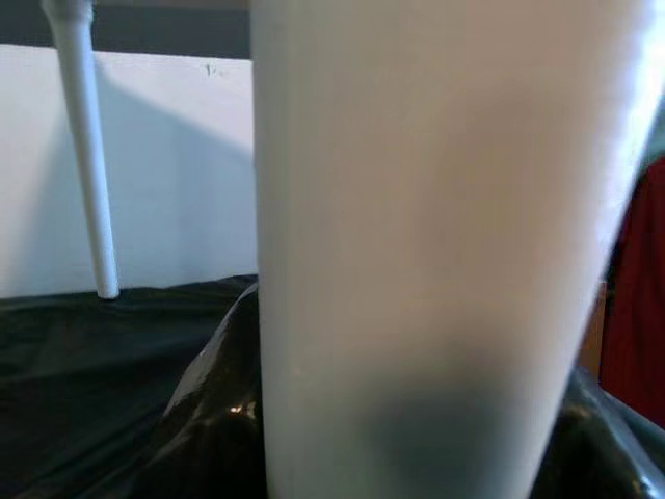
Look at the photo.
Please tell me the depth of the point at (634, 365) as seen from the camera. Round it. 0.91 m
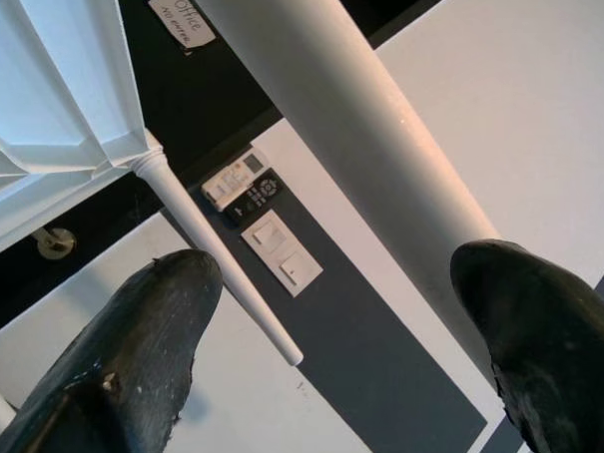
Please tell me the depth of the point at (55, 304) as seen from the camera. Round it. 0.61 m
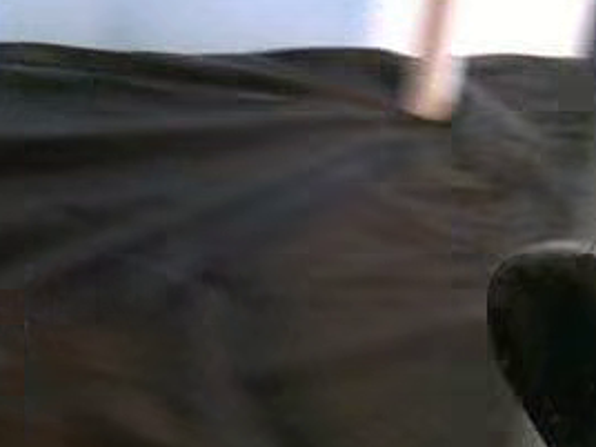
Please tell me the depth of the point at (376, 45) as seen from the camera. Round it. 0.80 m
